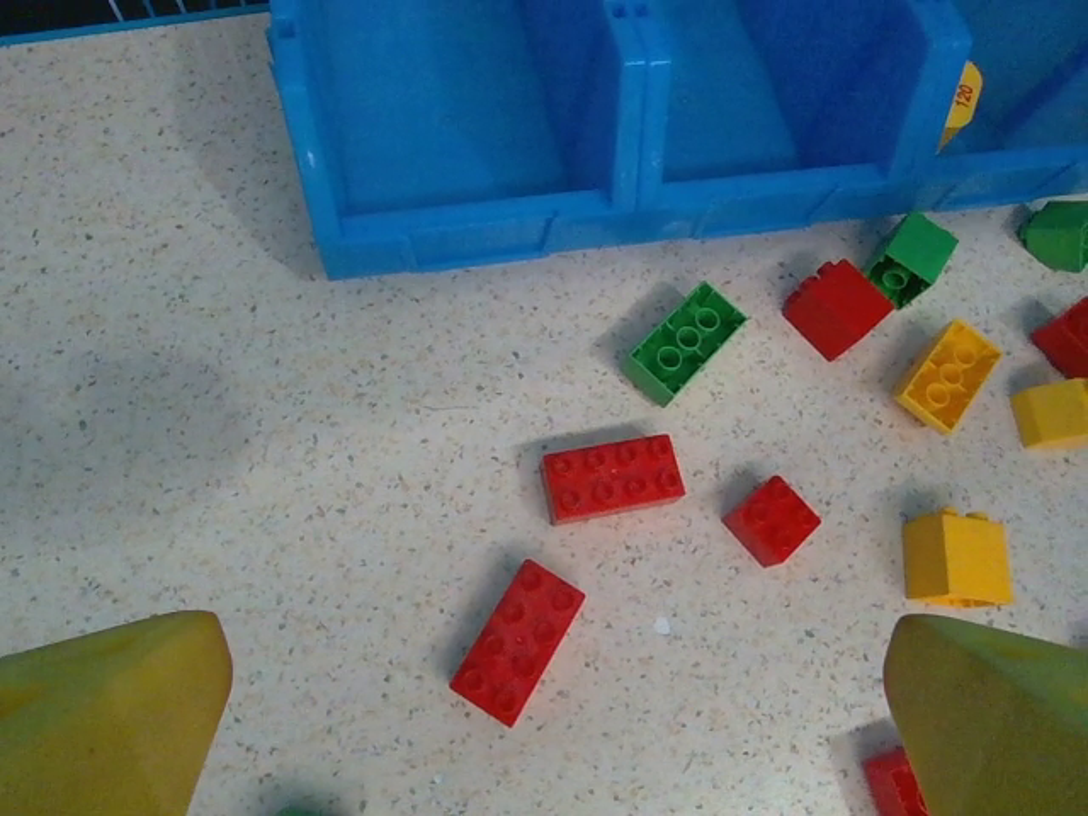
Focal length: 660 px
**Question:** With image x growing to the right, if the target is the red lego at (497, 679) and the gripper is at the green lego at (701, 327), is the error (target x minus gripper x) negative or positive?
[A] negative
[B] positive
**Answer:** A

**Question:** If the green lego at (701, 327) is pushed straight away from the red lego at (497, 679), which way does the green lego at (701, 327) slide in the image, right or left?
[A] left
[B] right
**Answer:** B

**Question:** Sweeping upward from the bottom border of the picture, would the green lego at (701, 327) be reached after the red lego at (497, 679)?
[A] no
[B] yes
**Answer:** B

